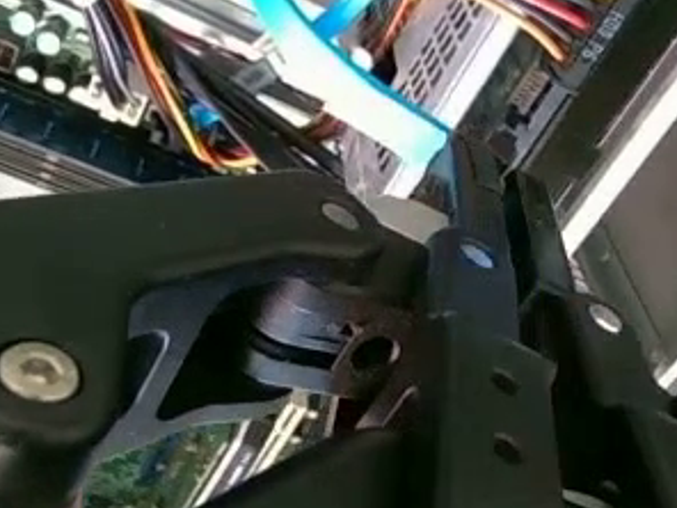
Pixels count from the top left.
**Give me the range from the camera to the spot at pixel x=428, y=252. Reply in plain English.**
The z-distance from the camera to the spot at pixel x=428, y=252 is 0.119m.

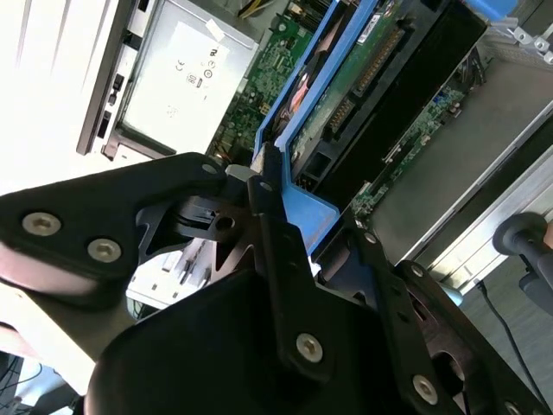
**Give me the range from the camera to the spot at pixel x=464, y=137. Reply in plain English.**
The z-distance from the camera to the spot at pixel x=464, y=137 is 0.382m.

